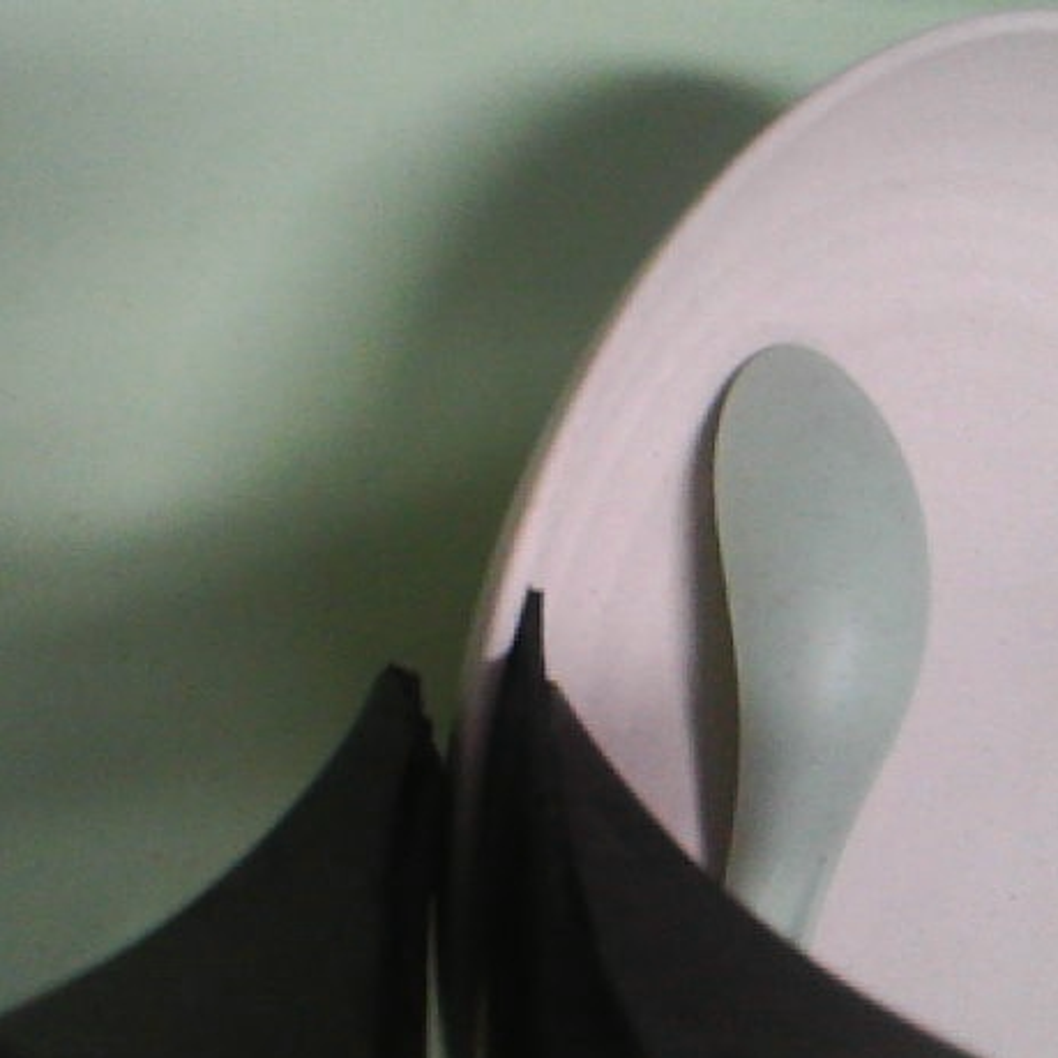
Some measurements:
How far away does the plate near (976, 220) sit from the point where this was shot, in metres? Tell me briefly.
0.188 metres from the camera.
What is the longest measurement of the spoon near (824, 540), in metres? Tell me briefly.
around 0.081 metres
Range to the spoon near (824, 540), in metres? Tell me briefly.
Depth: 0.175 metres.
